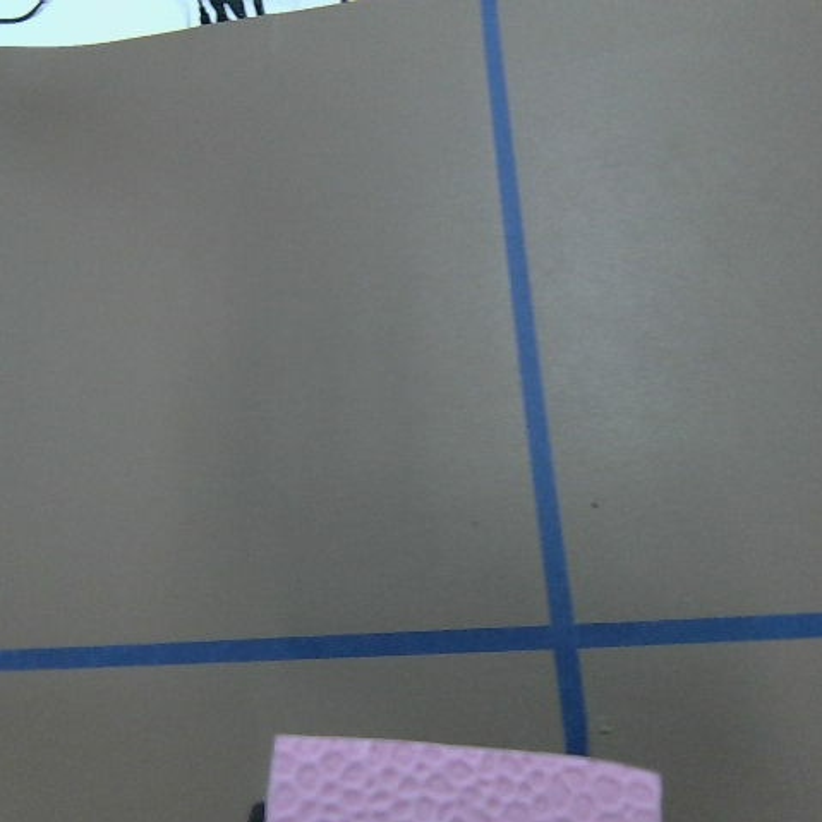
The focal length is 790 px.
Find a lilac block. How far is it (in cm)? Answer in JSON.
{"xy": [326, 779], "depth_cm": 15.3}
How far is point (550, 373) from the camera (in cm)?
38.5
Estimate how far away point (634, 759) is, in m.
0.315
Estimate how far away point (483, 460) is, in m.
0.374
